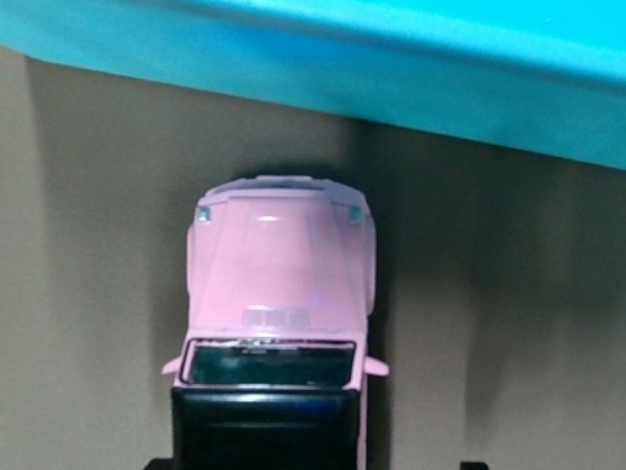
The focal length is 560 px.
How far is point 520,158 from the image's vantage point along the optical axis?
0.167 m

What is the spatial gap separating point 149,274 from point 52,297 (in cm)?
3.2

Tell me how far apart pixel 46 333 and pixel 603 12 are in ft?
0.646

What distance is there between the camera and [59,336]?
0.590 feet

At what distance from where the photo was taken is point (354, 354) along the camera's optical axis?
0.456 feet

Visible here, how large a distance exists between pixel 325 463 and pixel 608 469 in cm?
9.8

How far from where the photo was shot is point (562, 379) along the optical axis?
0.539 feet

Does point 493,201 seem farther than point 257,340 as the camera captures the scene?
Yes

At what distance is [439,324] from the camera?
169mm

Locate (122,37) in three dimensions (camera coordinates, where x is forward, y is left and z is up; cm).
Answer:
(12.4, 4.0, 4.1)

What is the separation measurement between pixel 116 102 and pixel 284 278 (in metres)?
0.080

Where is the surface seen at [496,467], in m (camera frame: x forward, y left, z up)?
(0.167, -0.059, -0.074)

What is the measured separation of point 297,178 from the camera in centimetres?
16.1

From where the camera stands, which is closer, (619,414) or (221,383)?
(221,383)

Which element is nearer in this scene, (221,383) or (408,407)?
(221,383)

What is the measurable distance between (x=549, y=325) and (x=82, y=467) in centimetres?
15.7

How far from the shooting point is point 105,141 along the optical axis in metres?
0.179

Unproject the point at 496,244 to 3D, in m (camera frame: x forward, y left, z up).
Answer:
(0.168, -0.057, -0.003)

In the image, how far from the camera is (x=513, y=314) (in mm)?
167

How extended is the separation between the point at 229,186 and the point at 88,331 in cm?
6.8

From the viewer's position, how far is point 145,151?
0.178m
